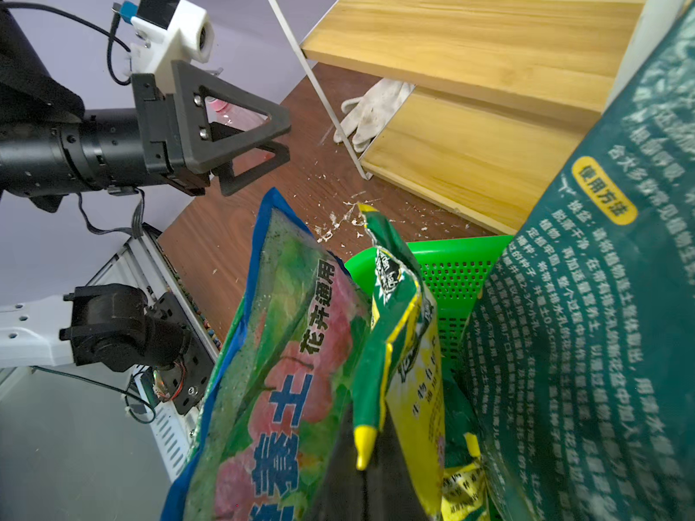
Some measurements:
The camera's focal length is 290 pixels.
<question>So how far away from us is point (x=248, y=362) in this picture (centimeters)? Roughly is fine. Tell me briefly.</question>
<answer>In camera coordinates, point (x=248, y=362) has a depth of 16 centimeters.</answer>
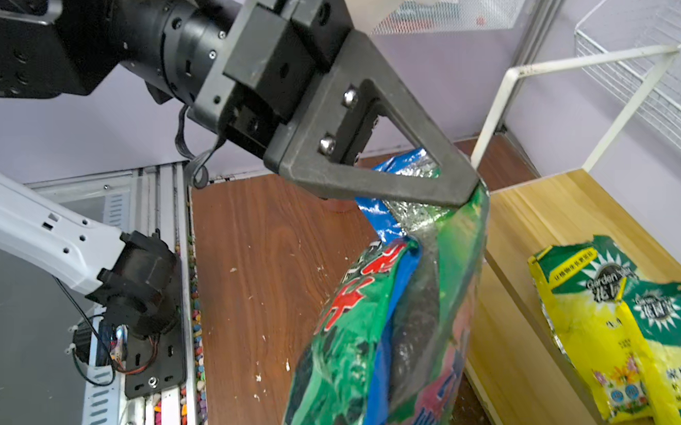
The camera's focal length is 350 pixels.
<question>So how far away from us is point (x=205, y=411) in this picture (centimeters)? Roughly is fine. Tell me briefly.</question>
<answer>In camera coordinates, point (x=205, y=411) has a depth of 44 centimeters.</answer>
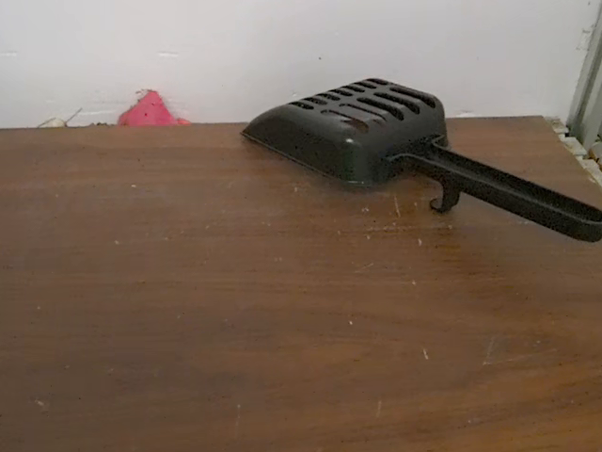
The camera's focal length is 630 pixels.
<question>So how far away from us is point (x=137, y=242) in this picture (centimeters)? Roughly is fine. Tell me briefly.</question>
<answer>In camera coordinates, point (x=137, y=242) has a depth of 34 centimeters.</answer>
